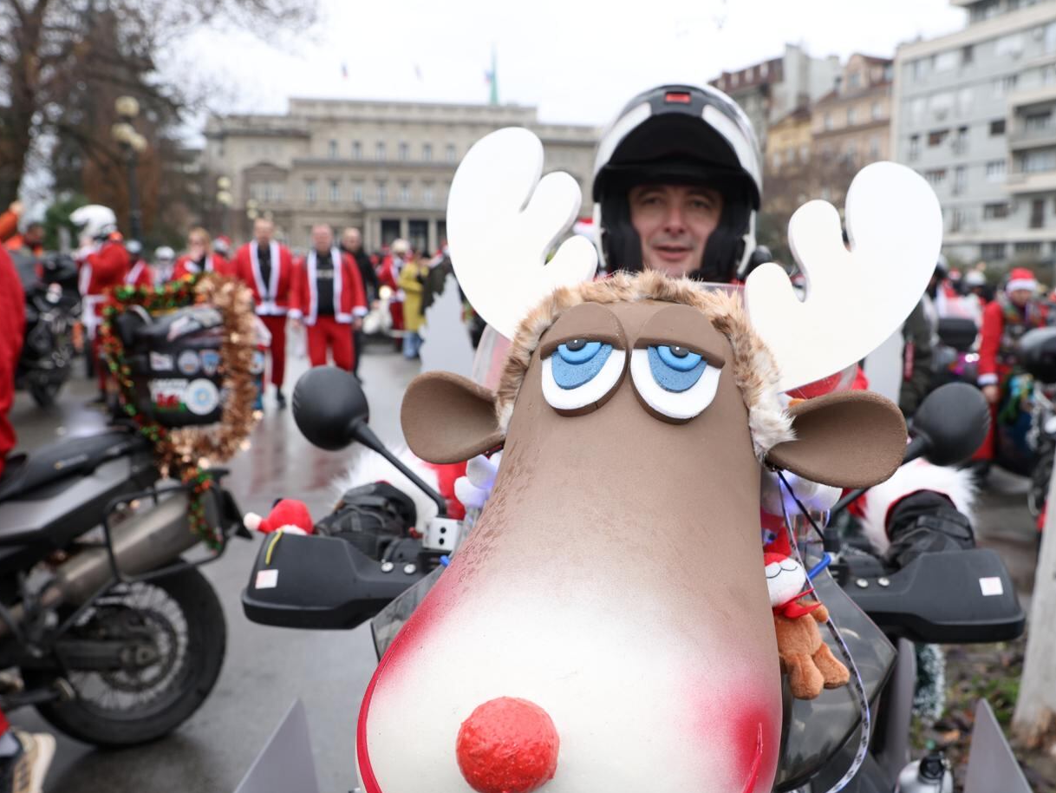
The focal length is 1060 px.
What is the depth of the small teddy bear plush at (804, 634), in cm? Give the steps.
Opposite edges: (767, 551), (819, 695)
Physical size ≈ 17.9 cm
Size in pixels = √((819 − 767)² + (695 − 551)²) = 153 px
Distance from the camera = focal length × physical size ÷ size in pixels = 1060 × 17.9 ÷ 153 = 124.0 cm
